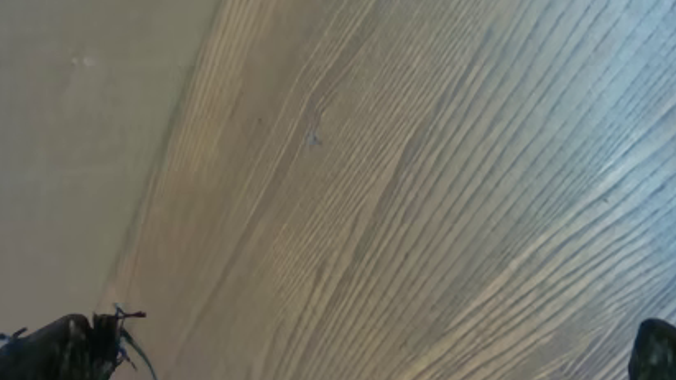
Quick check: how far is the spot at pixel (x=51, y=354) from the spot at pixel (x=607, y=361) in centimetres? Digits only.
36.0
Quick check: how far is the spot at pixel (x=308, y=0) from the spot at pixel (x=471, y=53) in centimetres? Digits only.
16.5
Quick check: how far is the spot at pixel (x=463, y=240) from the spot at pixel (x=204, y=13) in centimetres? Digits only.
34.3
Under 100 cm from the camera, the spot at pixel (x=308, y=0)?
Yes.
